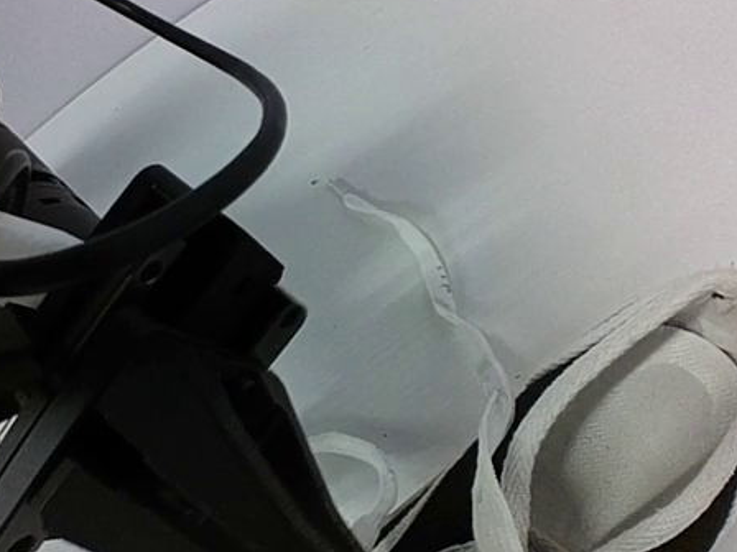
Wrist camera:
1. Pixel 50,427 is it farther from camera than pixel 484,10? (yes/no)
no
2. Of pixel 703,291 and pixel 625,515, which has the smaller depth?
pixel 703,291
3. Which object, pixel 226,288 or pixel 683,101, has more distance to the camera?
pixel 683,101
